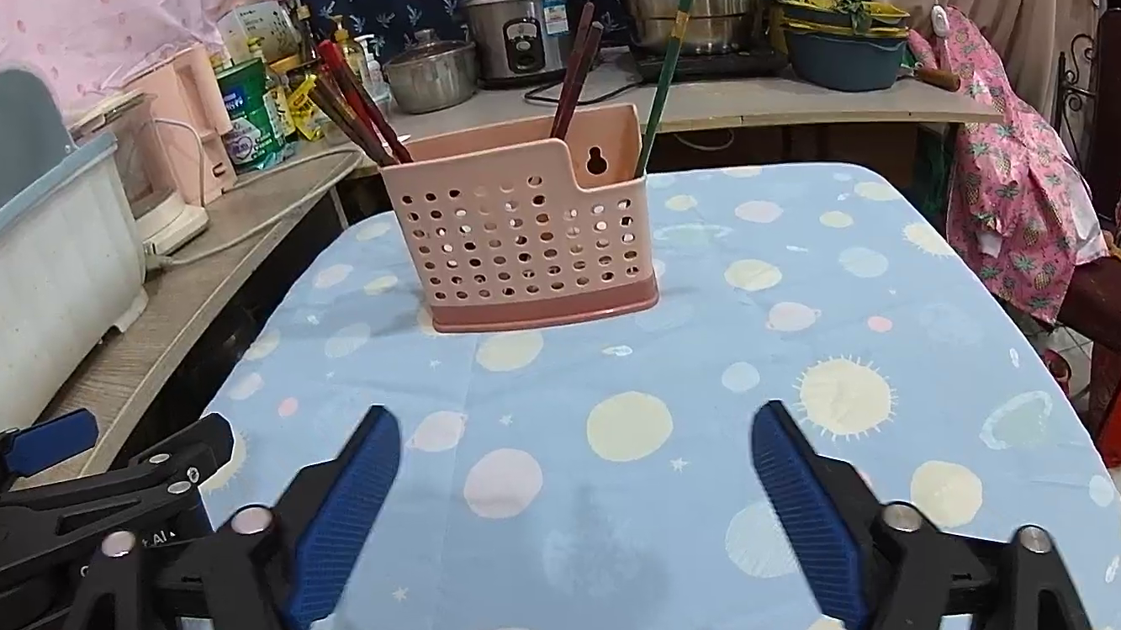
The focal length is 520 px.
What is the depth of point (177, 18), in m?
0.694
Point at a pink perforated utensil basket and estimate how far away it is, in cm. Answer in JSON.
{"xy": [523, 225], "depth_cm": 36.1}
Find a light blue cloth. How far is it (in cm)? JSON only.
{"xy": [579, 609], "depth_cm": 21.3}
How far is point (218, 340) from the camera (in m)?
0.561
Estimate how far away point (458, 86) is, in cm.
93.8
